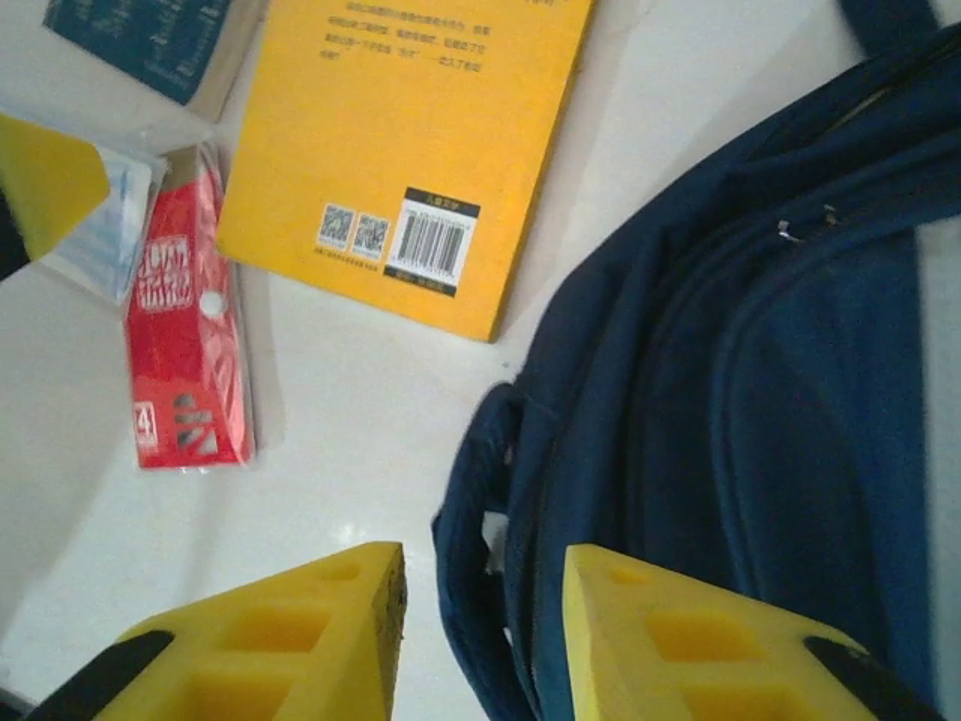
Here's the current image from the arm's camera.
<question>To move the navy backpack located at (781,346) away from the middle of the image, do I slide it left or right?
(1) left
(2) right</question>
<answer>(2) right</answer>
<question>After the wrist spins the camera half a turn around its viewing axis, where would the navy book located at (143,33) be relative to the yellow-orange book located at (407,126): right or left?
(1) right
(2) left</question>
<answer>(1) right</answer>
<question>After a quarter turn clockwise of the image, which of the red packet located at (188,322) or the yellow-orange book located at (407,126) lies closer to the right edge?
(1) the red packet
(2) the yellow-orange book</question>
<answer>(2) the yellow-orange book</answer>
